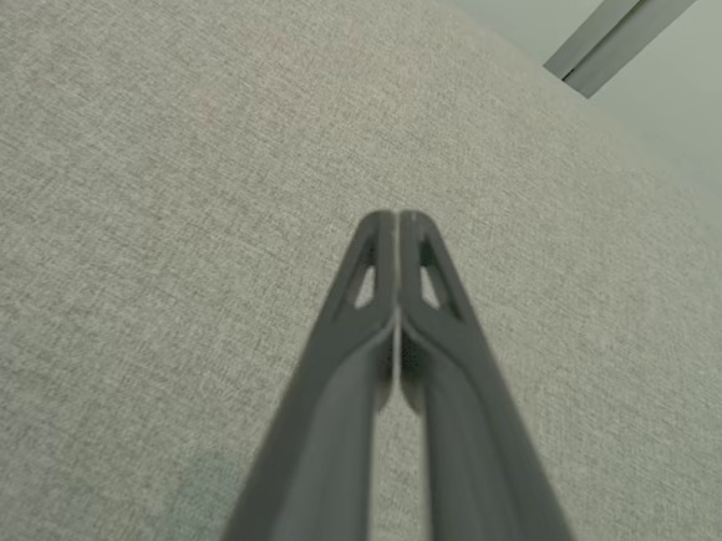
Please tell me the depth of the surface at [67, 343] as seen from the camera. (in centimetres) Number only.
15.6
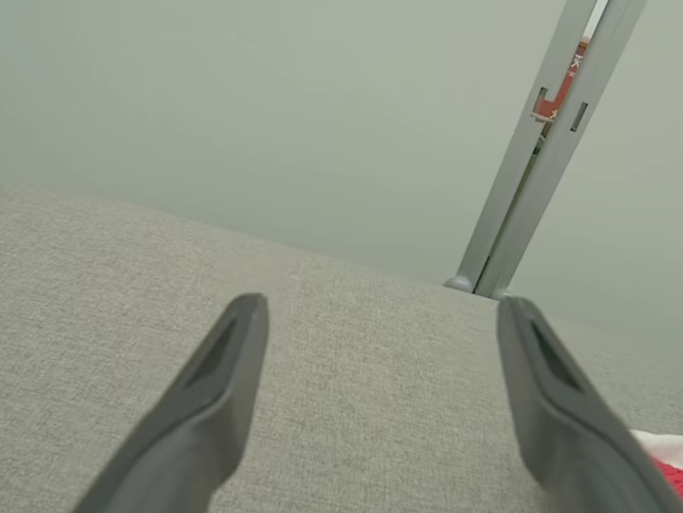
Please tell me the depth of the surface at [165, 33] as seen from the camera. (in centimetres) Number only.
66.1
